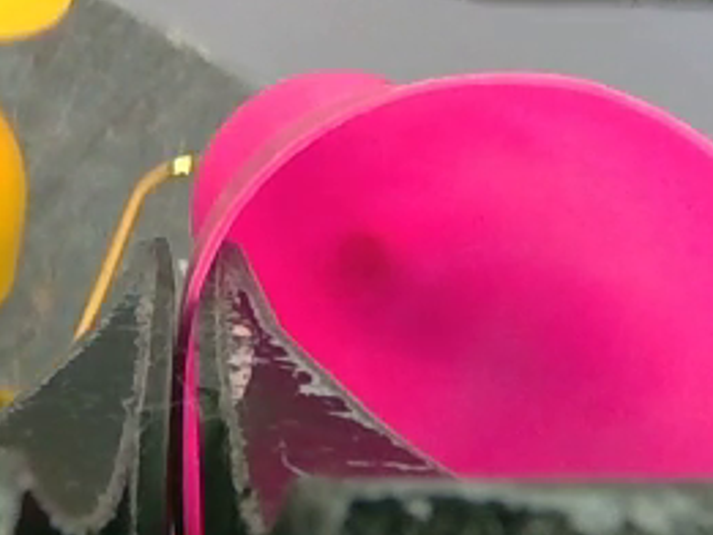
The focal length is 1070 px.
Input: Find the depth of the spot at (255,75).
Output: 849 millimeters.
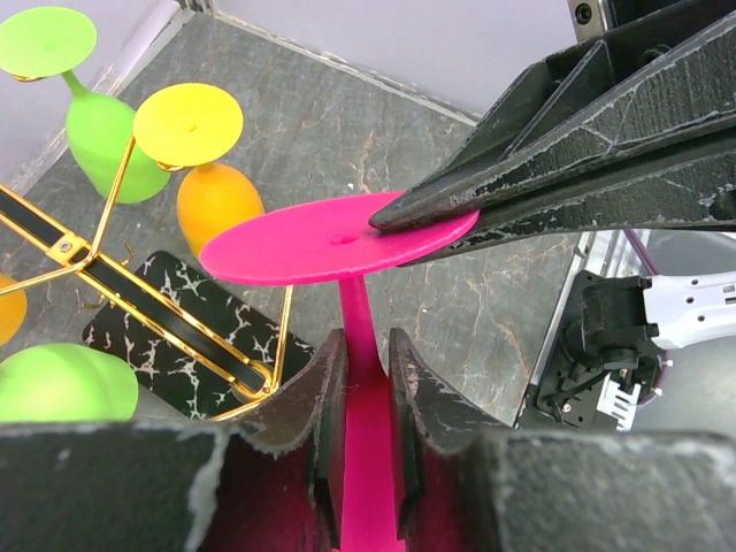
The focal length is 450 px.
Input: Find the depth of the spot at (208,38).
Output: 719 millimeters.
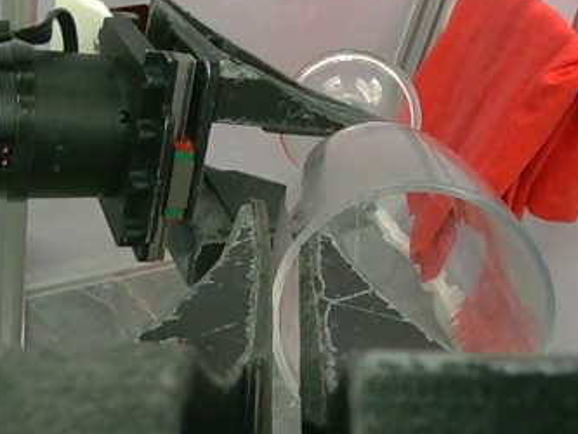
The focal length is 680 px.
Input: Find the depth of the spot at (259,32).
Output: 743 millimeters.
